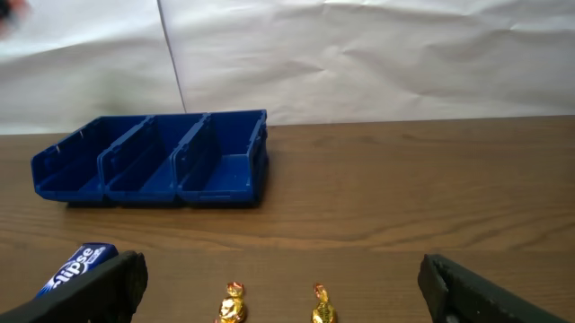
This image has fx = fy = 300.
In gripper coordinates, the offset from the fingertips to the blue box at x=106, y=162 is 232 millimeters left, 100 millimeters down and 249 millimeters forward.
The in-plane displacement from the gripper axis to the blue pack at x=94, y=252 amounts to 200 millimeters left and 149 millimeters down.
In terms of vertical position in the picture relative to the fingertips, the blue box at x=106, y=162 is further up.
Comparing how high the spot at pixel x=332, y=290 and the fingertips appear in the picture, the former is lower.
